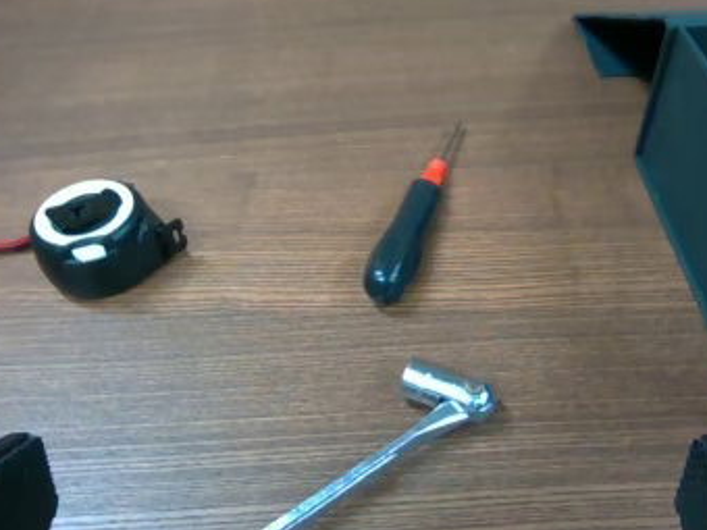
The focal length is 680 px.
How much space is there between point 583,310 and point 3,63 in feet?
1.415

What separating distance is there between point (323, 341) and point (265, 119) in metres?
0.177

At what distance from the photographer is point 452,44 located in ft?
1.524

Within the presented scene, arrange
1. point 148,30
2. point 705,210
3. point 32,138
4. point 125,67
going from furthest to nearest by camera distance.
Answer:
1. point 148,30
2. point 125,67
3. point 32,138
4. point 705,210

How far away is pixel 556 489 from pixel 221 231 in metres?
0.197

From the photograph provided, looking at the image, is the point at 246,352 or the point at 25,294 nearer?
the point at 246,352

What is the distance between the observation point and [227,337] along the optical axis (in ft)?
0.965

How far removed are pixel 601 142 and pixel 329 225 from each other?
16.5 centimetres

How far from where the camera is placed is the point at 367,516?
23.6 cm

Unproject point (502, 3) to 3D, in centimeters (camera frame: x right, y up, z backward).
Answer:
(11.4, 20.1, -50.5)

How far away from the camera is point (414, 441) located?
24.2 cm

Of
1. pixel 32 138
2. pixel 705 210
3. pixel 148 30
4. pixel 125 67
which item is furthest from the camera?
pixel 148 30

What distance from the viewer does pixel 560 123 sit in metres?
0.391

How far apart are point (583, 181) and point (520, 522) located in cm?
19.1

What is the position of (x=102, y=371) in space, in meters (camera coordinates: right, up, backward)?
(-0.104, -0.044, -0.286)

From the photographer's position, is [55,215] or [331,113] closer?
[55,215]

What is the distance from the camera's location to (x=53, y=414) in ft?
0.894

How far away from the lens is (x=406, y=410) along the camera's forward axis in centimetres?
26.4

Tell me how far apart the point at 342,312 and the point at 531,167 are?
0.465ft

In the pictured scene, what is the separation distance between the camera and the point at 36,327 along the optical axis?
30.4 cm

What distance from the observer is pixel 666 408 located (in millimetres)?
258

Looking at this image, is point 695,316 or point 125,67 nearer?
point 695,316

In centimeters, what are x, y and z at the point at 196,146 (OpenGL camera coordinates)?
(-9.2, 7.0, -39.6)
